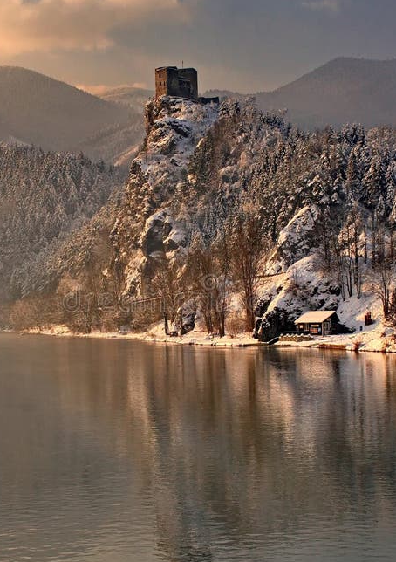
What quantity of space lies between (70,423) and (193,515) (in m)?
22.7

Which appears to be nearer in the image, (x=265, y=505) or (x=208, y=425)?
(x=265, y=505)

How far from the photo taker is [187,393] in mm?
64073

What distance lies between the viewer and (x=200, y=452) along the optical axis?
3938 cm

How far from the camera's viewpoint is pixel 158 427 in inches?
1865

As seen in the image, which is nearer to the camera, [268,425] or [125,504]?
[125,504]

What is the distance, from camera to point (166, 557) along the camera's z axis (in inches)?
940

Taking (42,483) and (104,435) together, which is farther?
(104,435)

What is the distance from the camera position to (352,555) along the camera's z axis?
24.0m

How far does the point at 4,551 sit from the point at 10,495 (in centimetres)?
738

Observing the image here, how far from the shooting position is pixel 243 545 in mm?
24689

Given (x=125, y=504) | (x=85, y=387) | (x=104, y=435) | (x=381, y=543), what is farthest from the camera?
(x=85, y=387)

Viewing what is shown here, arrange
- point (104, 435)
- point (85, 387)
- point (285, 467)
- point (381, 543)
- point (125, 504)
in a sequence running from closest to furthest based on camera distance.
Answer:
point (381, 543), point (125, 504), point (285, 467), point (104, 435), point (85, 387)

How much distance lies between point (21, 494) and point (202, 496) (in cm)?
744

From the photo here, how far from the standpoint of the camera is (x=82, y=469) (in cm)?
3616

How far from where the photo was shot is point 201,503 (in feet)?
98.3

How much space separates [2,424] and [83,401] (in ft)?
35.4

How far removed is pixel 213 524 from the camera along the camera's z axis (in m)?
27.0

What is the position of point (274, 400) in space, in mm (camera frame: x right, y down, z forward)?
(5605, 8791, 58359)

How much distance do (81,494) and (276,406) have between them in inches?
1017

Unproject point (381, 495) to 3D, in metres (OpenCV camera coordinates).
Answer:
(7.15, 8.37, 31.04)

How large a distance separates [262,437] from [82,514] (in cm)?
1653

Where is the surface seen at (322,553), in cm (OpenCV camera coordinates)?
(378, 830, 2411)
